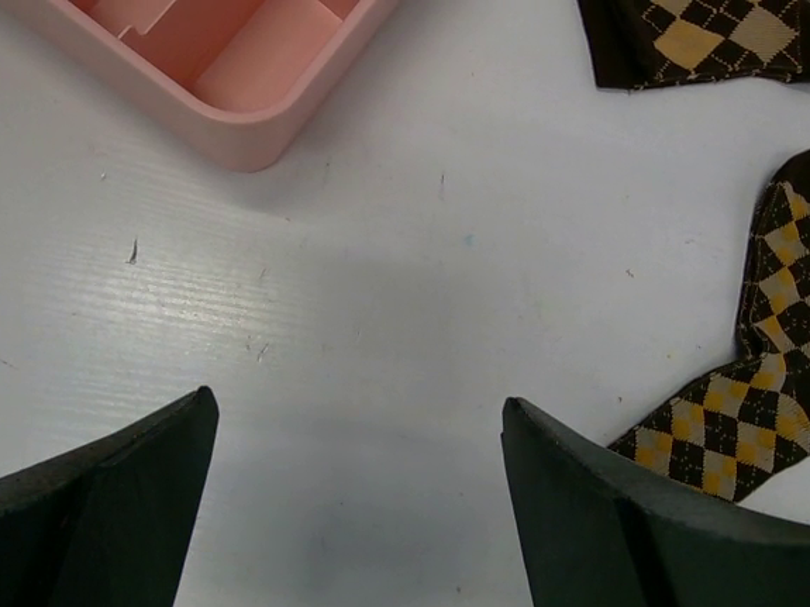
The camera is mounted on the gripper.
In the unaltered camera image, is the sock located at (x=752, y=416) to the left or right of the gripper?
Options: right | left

right

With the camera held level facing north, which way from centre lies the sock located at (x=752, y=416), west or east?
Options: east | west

east

